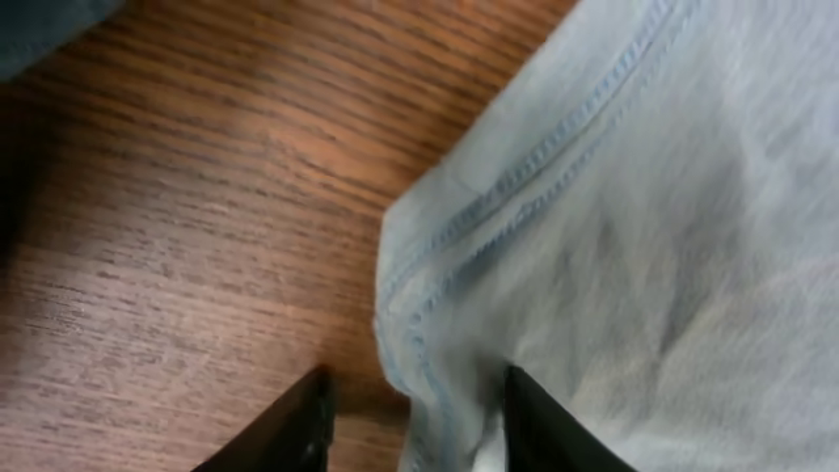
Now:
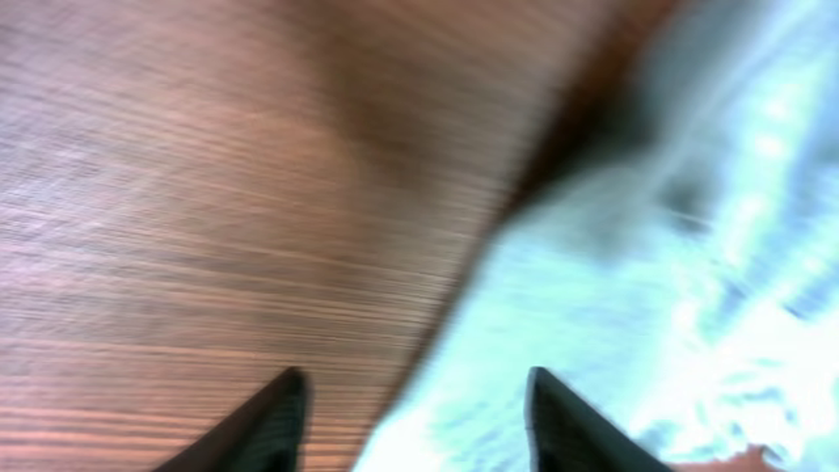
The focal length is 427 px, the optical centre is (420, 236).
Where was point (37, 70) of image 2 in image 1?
[125, 285]
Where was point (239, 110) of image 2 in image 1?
[269, 306]
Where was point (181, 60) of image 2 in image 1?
[226, 271]
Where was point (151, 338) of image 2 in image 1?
out of view
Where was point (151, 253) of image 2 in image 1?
[192, 431]
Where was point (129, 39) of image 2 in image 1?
[189, 259]
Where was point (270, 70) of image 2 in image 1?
[295, 273]
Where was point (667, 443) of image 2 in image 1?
out of view
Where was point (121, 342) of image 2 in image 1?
out of view
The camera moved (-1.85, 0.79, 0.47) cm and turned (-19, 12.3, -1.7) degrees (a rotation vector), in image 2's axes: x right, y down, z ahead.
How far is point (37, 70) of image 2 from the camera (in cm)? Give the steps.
In image 1: (125, 285)
Lens distortion: small
With the camera's turn undone = (125, 285) rotated by (19, -12.3, 1.7) degrees = (-46, 124)
Disparity in x = -46 - 37 = -83 px
Pixels from centre = -46 - 420 = -466 px
Depth = (focal length × move right - pixels from centre × move ahead) / disparity = (427 × (-1.85) - (-466) × 0.47) / (-83) = (-789.95 - (-219.02)) / (-83) = -570.93 / (-83) = 6.9 cm
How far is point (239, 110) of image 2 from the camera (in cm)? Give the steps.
In image 1: (269, 306)
Lens distortion: small
With the camera's turn undone = (269, 306) rotated by (19, -12.3, 1.7) degrees = (154, 156)
Disparity in x = 154 - 239 = -85 px
Pixels from centre = 154 - 420 = -266 px
Depth = (focal length × move right - pixels from centre × move ahead) / disparity = (427 × (-1.85) - (-266) × 0.47) / (-85) = (-789.95 - (-125.02)) / (-85) = -664.93 / (-85) = 7.8 cm
